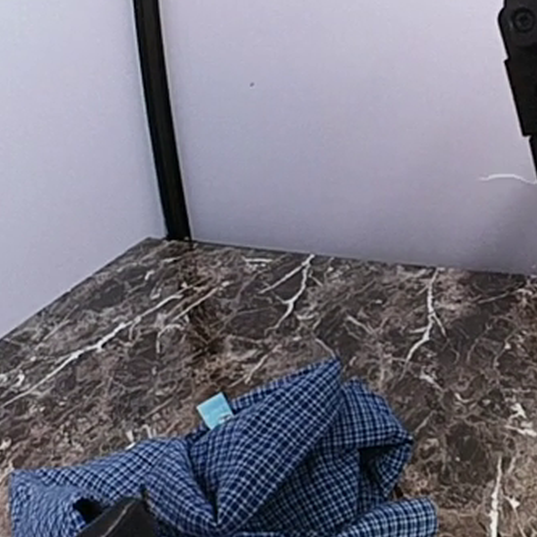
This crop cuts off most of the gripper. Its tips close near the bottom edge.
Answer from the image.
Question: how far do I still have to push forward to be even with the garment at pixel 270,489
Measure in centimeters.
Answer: 13.0 cm

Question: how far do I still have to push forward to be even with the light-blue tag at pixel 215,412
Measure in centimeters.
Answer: 20.2 cm

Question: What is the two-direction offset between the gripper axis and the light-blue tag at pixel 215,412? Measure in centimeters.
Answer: 8.3 cm to the left, then 15.1 cm down

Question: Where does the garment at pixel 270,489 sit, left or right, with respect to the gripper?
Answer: Left

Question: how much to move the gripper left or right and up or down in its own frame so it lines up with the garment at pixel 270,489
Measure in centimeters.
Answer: 4.0 cm to the left, then 14.1 cm down

